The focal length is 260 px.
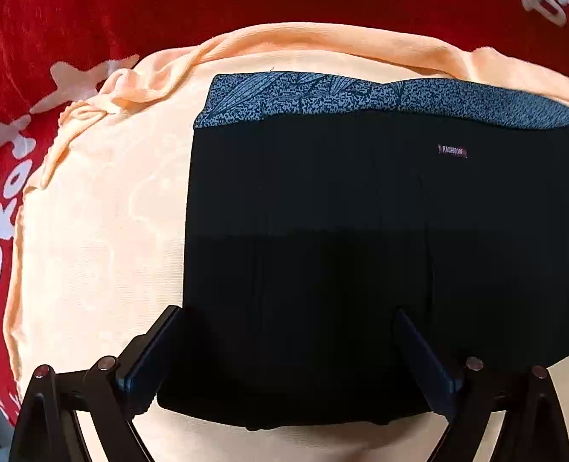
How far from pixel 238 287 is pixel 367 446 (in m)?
0.12

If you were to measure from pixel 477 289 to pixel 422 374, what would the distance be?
0.07 meters

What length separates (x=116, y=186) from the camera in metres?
0.16

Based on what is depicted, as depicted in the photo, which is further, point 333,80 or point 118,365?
point 333,80

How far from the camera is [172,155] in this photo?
0.15 m

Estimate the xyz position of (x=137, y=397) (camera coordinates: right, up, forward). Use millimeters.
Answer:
(-48, -54, 63)

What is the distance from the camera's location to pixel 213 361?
0.389 ft

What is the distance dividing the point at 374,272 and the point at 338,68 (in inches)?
5.40

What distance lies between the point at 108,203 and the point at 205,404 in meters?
0.14

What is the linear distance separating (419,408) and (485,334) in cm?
5.4

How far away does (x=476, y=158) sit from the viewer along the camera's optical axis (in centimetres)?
12.9

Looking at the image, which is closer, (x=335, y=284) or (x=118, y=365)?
(x=118, y=365)

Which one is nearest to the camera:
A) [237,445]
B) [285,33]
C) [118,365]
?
[118,365]

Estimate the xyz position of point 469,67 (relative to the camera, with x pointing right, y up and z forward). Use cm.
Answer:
(15.3, 13.7, 14.6)

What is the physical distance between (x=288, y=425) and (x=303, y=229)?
4.04 inches

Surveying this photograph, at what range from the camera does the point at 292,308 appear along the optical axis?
12.2 centimetres

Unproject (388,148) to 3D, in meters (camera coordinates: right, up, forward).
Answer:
(0.059, 0.047, 0.135)

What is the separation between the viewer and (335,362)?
0.368ft

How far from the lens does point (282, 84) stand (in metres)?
0.15

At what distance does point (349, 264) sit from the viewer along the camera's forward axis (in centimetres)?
12.3

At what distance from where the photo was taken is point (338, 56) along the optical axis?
0.16 m

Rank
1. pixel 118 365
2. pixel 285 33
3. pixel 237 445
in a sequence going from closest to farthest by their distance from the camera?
pixel 118 365
pixel 237 445
pixel 285 33

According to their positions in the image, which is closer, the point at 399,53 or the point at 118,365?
the point at 118,365
